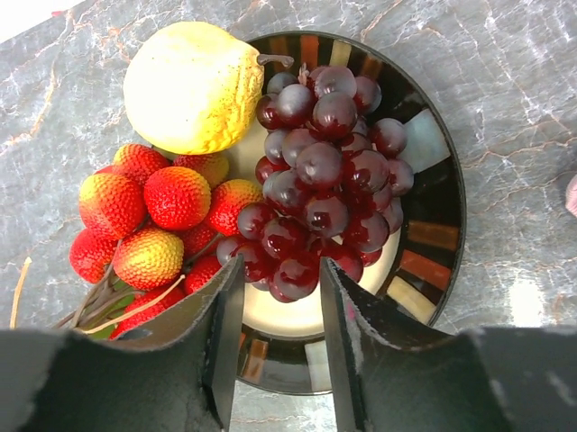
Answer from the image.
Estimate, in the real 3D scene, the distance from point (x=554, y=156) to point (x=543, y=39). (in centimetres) Approximately 5.9 cm.
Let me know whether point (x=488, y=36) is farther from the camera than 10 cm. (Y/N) Y.
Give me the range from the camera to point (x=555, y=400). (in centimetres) Approximately 3.0 cm.
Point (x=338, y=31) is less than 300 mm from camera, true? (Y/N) Y.
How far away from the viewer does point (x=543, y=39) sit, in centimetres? Approximately 17.4 cm.
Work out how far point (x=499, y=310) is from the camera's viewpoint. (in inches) Approximately 7.4 in.
